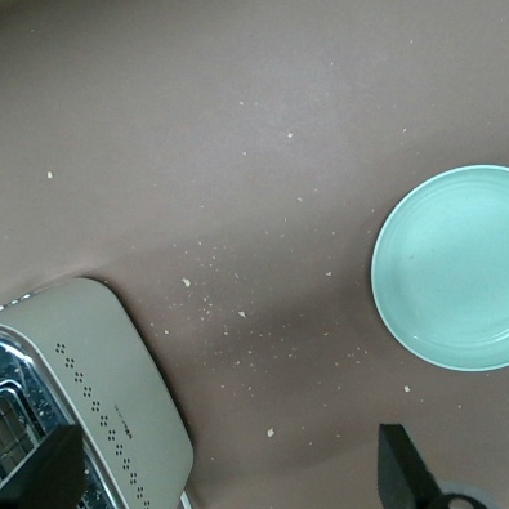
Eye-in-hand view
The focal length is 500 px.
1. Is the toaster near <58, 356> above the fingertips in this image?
yes
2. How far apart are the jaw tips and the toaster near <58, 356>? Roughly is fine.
25 cm
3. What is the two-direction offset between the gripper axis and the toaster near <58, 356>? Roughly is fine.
left by 14 cm; down by 4 cm
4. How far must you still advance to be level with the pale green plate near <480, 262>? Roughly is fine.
32 cm
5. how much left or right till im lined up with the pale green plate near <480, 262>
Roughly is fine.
right by 22 cm
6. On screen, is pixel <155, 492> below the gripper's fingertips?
yes
